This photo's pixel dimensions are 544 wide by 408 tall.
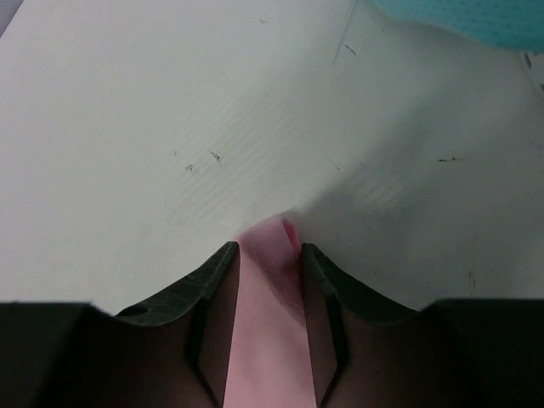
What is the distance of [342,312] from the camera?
0.234 ft

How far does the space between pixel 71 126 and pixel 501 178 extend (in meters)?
0.228

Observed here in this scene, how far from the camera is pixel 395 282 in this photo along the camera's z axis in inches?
5.53

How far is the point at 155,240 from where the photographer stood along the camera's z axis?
0.608 ft

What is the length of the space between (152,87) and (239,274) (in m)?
0.112

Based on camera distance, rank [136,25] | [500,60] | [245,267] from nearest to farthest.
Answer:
[500,60] < [245,267] < [136,25]

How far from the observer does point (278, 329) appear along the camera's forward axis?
15.8 centimetres

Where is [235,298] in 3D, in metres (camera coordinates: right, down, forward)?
(-0.015, 0.041, 0.143)

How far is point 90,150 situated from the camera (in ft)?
0.657

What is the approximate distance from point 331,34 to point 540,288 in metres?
0.130

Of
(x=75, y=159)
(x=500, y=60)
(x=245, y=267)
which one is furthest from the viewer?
(x=75, y=159)

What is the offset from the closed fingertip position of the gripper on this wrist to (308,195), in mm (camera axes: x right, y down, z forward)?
(21, -22, 3)

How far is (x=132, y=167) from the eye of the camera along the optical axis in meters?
0.189

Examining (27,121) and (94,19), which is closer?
(94,19)

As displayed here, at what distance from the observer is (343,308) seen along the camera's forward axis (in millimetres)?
73

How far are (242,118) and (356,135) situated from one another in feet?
0.182

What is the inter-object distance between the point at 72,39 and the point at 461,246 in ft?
0.785

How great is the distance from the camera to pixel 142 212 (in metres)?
0.188

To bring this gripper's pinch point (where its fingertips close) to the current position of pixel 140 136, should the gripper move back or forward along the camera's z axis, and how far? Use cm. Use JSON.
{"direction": "forward", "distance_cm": 3.7}

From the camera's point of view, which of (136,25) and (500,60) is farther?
(136,25)

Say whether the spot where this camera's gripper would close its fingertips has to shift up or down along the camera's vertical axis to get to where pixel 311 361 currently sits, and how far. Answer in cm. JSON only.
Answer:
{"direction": "down", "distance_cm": 3.5}

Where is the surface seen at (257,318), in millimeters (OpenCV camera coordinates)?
(-6, 56, 162)

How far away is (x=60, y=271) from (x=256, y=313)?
139mm

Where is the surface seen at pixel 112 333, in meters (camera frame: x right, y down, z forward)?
(-0.020, 0.017, 0.043)

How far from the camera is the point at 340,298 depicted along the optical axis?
81mm

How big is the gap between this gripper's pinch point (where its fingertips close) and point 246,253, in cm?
1.7
